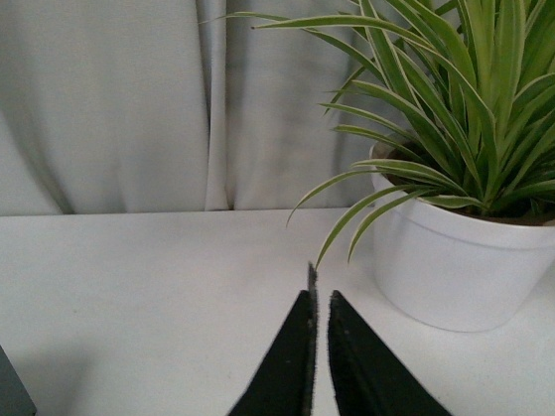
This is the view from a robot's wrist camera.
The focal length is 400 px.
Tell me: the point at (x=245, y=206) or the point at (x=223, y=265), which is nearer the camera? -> The point at (x=223, y=265).
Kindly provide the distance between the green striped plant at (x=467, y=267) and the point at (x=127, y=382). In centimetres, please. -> 27.1 centimetres.
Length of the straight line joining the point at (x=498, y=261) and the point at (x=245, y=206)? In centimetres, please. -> 30.9 centimetres.
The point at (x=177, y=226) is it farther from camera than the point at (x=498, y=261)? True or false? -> True.
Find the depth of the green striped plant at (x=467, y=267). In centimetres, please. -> 29.0 centimetres.
